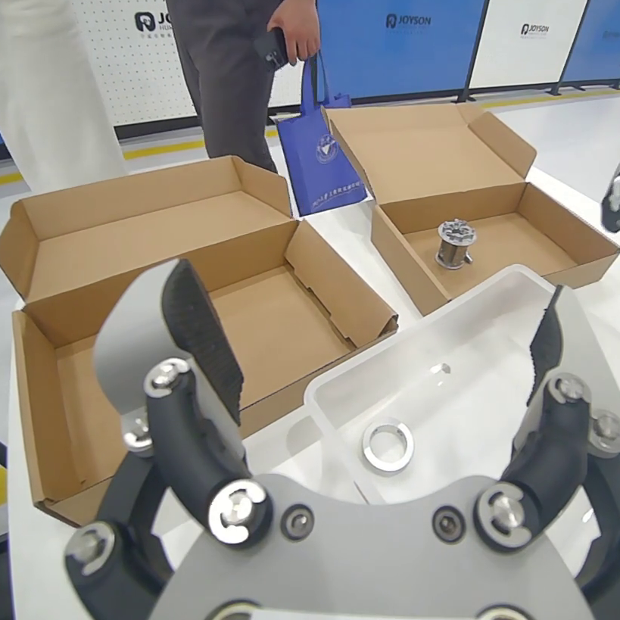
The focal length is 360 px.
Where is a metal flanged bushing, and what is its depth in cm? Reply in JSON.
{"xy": [391, 426], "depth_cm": 36.6}
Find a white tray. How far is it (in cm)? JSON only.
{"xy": [455, 376], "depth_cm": 42.2}
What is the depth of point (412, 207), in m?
0.581
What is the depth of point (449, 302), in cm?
38.2
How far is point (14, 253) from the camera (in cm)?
39.6
